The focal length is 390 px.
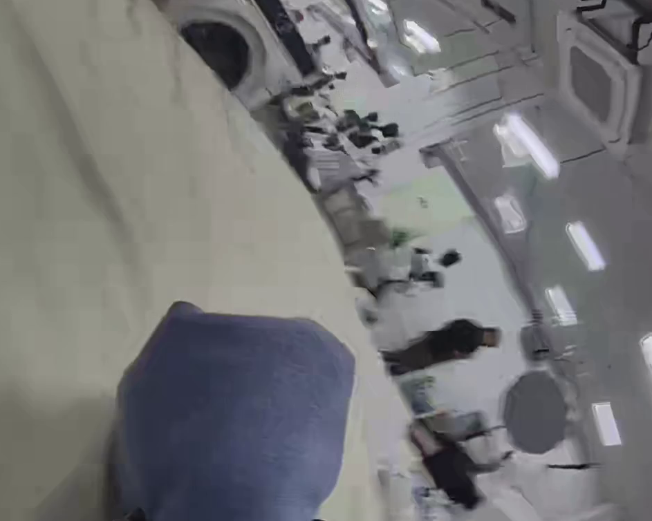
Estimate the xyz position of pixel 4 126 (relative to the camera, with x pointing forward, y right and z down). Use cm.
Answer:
(19.1, -20.0, -10.2)

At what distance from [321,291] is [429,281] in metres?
3.860

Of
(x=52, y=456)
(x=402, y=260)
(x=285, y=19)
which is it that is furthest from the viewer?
(x=402, y=260)

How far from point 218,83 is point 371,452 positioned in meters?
0.933

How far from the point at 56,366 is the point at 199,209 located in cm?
30.9

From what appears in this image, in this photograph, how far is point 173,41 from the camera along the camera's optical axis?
703 millimetres

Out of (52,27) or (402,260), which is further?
(402,260)

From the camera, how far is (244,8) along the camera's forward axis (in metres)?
1.243

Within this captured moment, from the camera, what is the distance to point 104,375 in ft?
0.684

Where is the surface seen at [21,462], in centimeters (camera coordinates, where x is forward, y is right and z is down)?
(12.9, -14.2, 9.5)

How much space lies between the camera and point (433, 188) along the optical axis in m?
6.015

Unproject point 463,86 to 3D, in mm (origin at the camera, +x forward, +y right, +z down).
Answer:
(6777, 2659, -3198)

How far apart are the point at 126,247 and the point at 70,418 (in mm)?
153

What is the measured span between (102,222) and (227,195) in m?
0.323

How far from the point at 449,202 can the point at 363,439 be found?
212.52 inches

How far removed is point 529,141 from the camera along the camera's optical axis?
208.18 inches

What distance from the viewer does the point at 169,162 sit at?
427mm

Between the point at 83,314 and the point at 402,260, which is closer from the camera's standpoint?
the point at 83,314

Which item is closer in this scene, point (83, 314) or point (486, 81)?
point (83, 314)

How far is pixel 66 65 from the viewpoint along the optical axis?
0.948 feet

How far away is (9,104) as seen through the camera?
0.660ft

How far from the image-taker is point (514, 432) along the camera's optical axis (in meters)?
3.540

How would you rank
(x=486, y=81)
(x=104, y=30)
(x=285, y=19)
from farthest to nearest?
(x=486, y=81) > (x=285, y=19) > (x=104, y=30)
